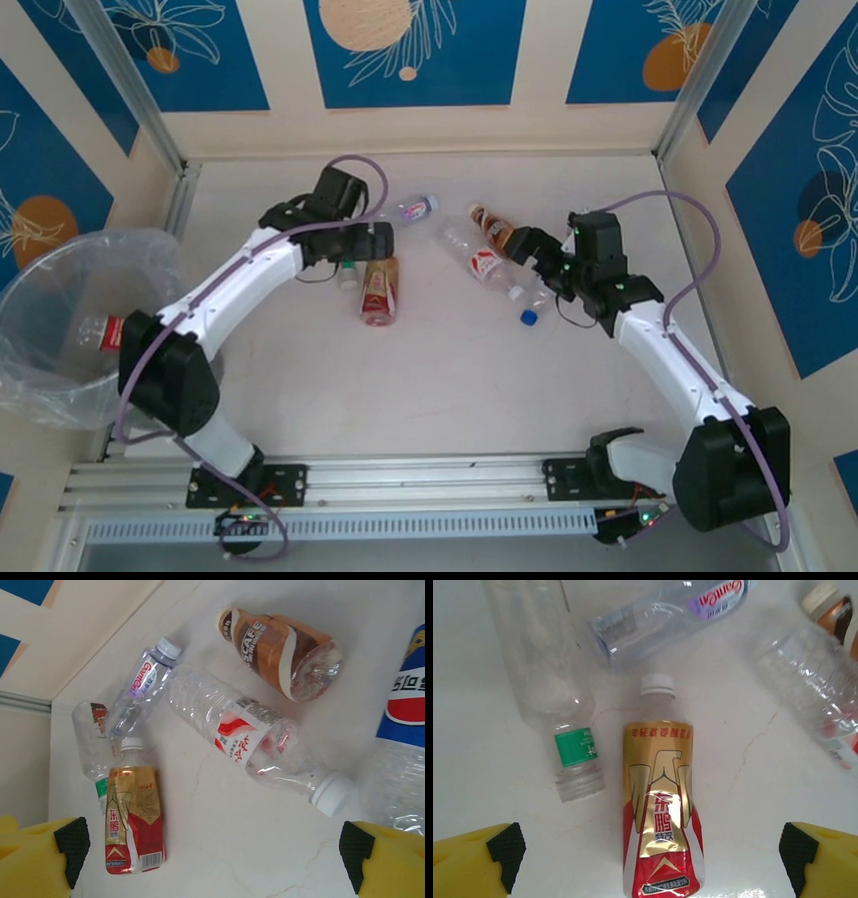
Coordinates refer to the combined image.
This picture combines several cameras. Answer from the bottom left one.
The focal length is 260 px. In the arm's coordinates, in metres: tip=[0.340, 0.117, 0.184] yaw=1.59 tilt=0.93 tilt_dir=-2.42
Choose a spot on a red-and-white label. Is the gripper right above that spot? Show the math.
Red-and-white label: at (252, 739)
Spot straight below the gripper: (329, 810)
Gap right in the picture: about -0.051 m
Gap up in the picture: about 0.056 m
Picture right, in the arm's axes = (cos(yaw), sin(yaw)) = (cos(1.59), sin(1.59)) = (-0.019, 1.000)
Picture up, in the arm's axes = (-sin(yaw), cos(yaw)) = (-1.000, -0.019)
Move = gap right * picture right + gap up * picture up = -0.051 * (-0.019, 1.000) + 0.056 * (-1.000, -0.019) = (-0.055, -0.052) m
Target = tip + move = (0.340, 0.117) + (-0.055, -0.052) = (0.285, 0.065) m
Distance to move = sqrt((-0.055)^2 + (-0.052)^2) = 0.076 m
Lined up (within 0.02 m)? 0.076 >= 0.02, so no
